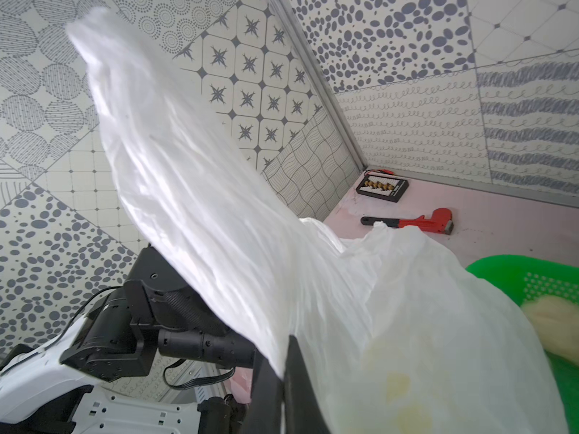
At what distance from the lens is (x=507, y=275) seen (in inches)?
15.50

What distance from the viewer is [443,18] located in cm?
41.8

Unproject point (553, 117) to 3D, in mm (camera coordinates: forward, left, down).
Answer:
(416, -432, -153)

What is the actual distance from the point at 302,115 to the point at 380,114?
8.72 inches

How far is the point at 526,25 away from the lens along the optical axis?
0.357 metres

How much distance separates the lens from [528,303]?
37.0 centimetres

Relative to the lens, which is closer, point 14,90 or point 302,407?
point 302,407

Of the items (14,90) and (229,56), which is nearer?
(14,90)

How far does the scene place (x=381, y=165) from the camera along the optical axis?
2.763 feet

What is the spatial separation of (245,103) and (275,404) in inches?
26.59

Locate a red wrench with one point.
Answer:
(423, 221)

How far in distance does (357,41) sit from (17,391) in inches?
30.62

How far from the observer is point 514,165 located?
52.1 centimetres

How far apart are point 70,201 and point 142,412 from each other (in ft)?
1.376

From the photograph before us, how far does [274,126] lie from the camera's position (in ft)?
2.306

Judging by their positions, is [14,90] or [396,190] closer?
[14,90]

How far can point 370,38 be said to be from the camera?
1.742ft

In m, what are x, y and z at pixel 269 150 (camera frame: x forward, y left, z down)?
(0.714, 0.060, -0.184)
